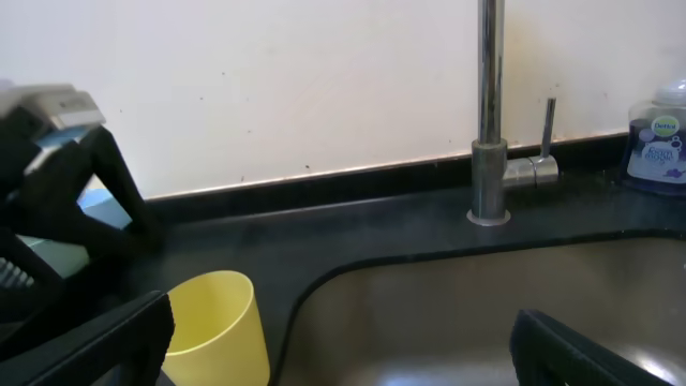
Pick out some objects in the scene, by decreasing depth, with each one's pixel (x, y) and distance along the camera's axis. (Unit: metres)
stainless steel sink: [447, 321]; 0.394 m
purple soap bottle: [654, 160]; 0.390 m
metal faucet: [492, 172]; 0.368 m
yellow cup: [218, 339]; 0.208 m

